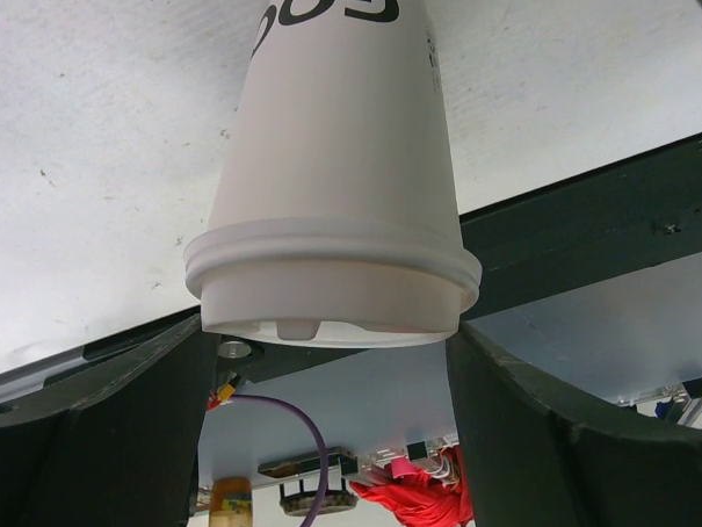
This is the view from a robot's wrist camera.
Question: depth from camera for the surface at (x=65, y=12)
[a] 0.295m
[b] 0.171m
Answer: [b] 0.171m

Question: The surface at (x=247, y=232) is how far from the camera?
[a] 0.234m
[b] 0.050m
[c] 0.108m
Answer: [c] 0.108m

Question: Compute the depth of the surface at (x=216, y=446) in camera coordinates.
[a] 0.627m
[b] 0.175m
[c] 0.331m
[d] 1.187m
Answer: [a] 0.627m

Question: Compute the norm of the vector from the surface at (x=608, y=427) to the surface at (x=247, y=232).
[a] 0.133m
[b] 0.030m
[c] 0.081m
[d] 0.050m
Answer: [c] 0.081m

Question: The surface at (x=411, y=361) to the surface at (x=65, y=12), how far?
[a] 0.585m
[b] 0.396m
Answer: [b] 0.396m

